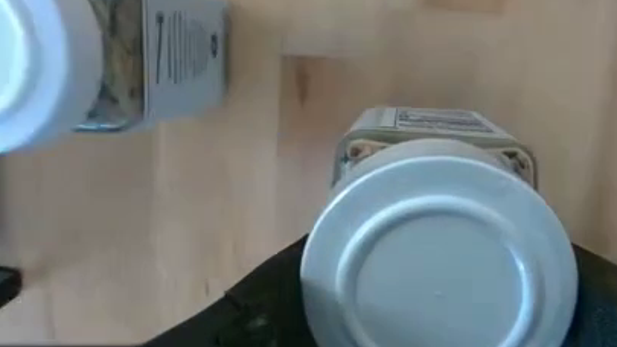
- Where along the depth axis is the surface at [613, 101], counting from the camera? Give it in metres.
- 0.183 metres.
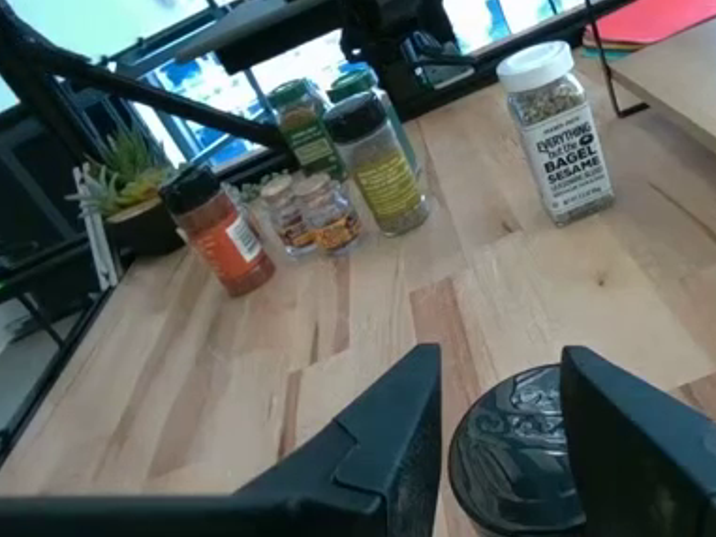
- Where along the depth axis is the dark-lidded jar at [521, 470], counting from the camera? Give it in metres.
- 0.114 metres.
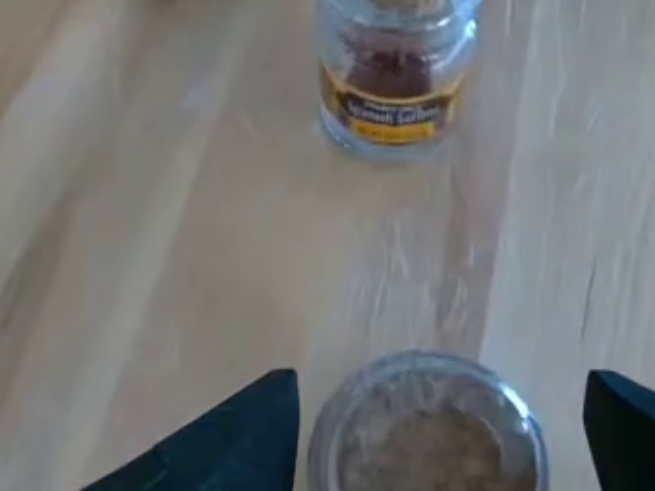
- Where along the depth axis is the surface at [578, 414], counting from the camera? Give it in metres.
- 0.149 metres.
